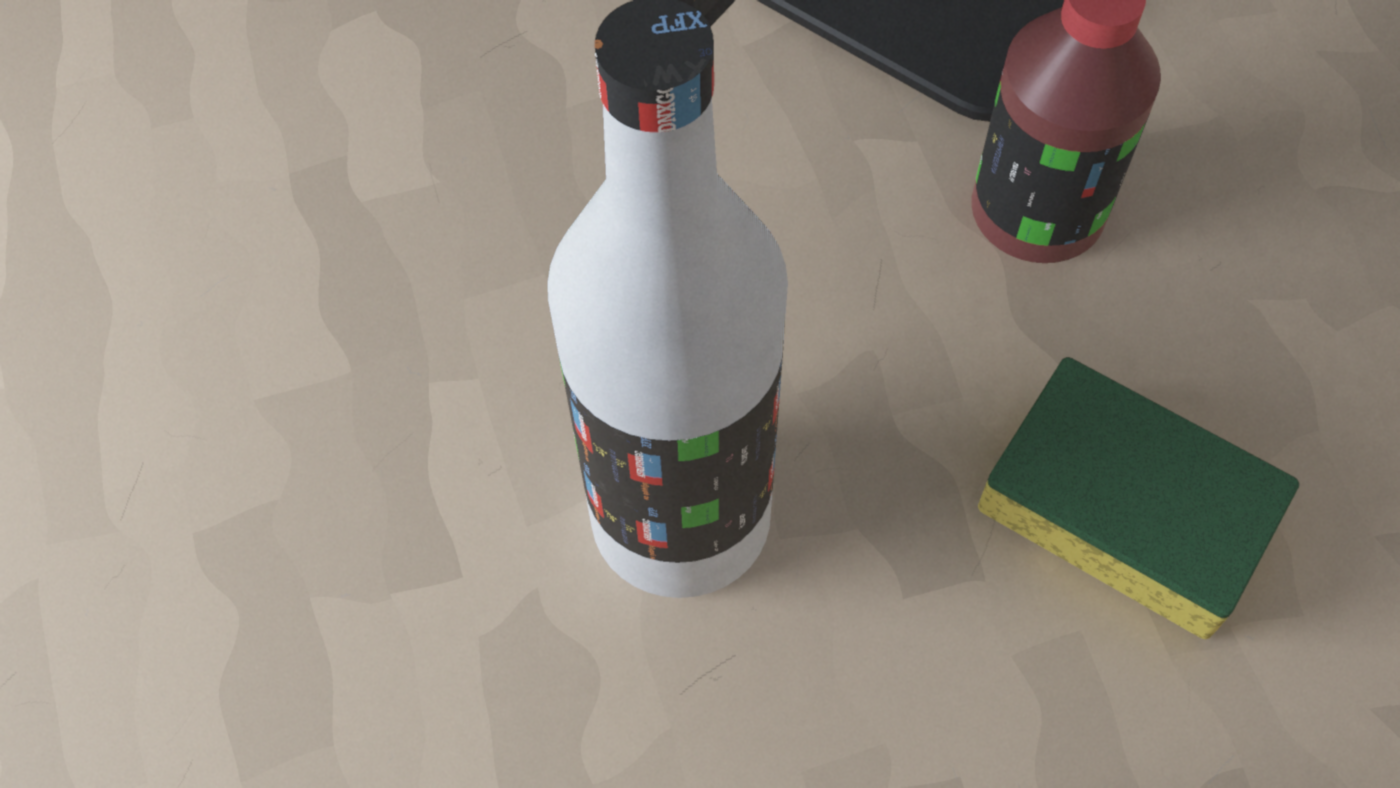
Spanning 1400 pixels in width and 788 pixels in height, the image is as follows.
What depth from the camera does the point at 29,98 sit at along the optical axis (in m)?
0.761

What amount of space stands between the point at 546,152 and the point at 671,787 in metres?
0.309

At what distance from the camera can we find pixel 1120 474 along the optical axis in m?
0.626

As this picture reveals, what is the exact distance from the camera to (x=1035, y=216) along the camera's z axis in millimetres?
680

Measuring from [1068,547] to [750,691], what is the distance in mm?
142

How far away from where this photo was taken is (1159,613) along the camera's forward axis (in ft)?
2.067

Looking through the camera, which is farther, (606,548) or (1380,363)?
(1380,363)

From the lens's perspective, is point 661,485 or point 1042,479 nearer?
point 661,485

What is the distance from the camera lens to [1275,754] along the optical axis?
606 millimetres

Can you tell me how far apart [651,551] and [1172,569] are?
204 mm

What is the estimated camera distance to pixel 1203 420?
67.3 cm

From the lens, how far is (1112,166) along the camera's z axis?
0.650 meters

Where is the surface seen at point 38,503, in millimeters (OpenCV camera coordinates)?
(-282, 47, 661)

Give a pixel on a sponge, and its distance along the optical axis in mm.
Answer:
(1138, 497), 622 mm

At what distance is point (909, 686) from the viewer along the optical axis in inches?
24.42

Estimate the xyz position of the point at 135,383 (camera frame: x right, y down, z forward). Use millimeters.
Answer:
(-250, -5, 687)

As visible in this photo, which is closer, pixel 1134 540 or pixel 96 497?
pixel 1134 540

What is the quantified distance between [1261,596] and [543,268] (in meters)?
0.342
